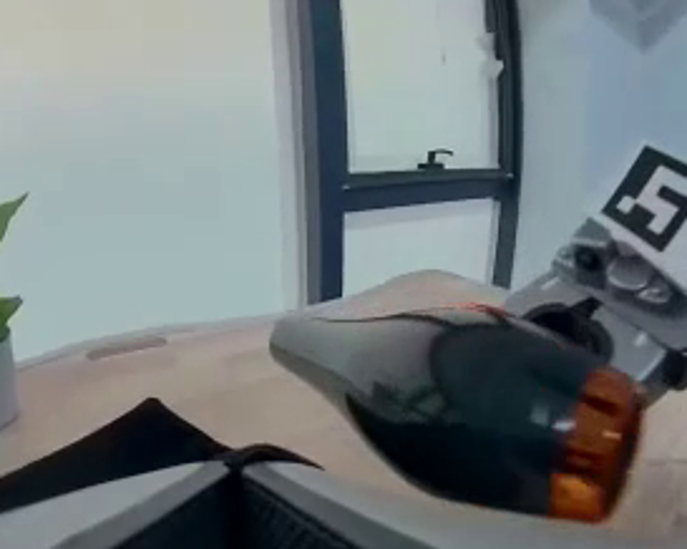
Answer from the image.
(1) Quick one: depth of point x=527, y=240?
Solution: 1.507 meters
(2) Estimate the camera's range to point x=441, y=265.
Solution: 1.403 meters
(3) Work out which of point x=270, y=472 and point x=273, y=305 is closer to the camera.
Solution: point x=270, y=472
(4) What's the camera's distance to point x=79, y=265?
Solution: 0.718 meters
(5) distance camera point x=293, y=109
Solution: 0.946 meters
